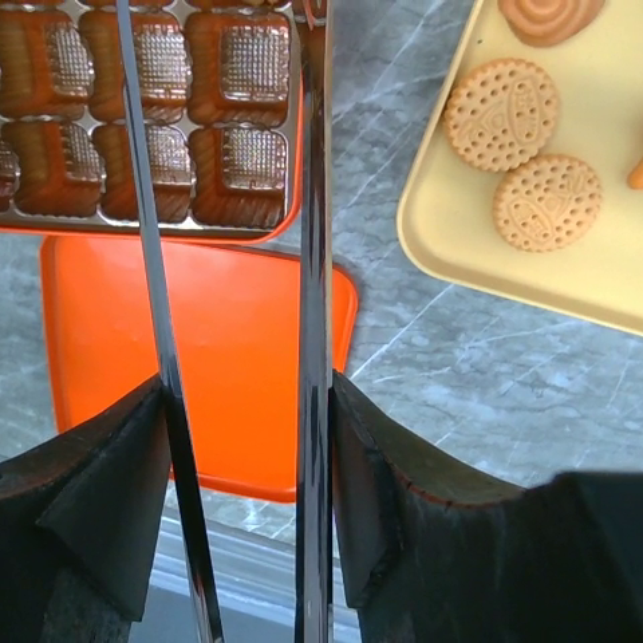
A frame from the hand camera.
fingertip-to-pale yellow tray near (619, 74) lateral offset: 6.2 inches right.
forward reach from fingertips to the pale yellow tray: 5.8 inches.
